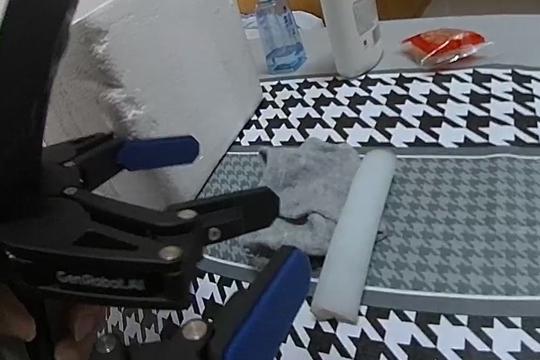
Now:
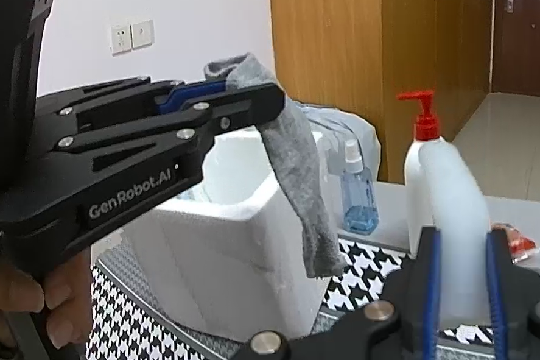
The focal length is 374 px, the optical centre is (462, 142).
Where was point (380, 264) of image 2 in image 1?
[304, 92]
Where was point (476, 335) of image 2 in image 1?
[416, 136]
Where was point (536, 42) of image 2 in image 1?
out of view
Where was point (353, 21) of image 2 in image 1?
out of view
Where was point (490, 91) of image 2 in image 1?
out of view
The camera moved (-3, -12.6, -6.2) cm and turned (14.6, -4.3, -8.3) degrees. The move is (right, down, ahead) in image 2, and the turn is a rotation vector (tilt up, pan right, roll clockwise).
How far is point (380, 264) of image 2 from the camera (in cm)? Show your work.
Same point in image 1: (304, 92)
Lens distortion: too large to triangulate
Estimated depth ≈ 42.4 cm
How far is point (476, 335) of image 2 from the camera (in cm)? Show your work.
Same point in image 1: (416, 136)
Lens distortion: too large to triangulate
Estimated depth ≈ 32.9 cm
